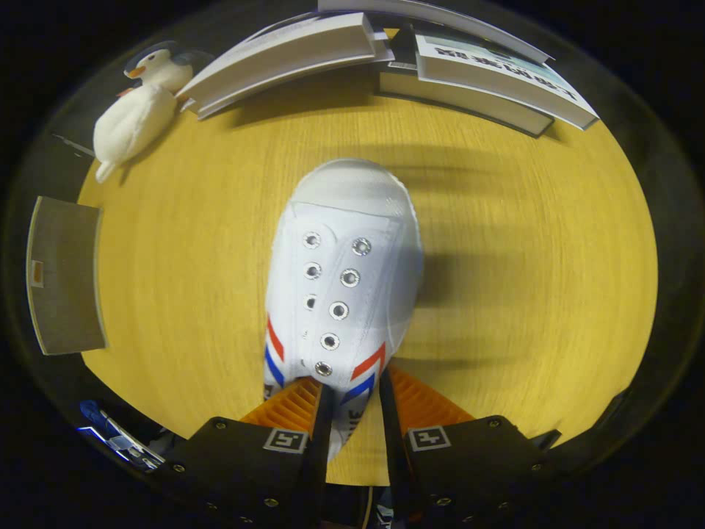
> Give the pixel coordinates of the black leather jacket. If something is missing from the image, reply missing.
missing
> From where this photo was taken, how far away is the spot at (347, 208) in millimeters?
about 112 mm
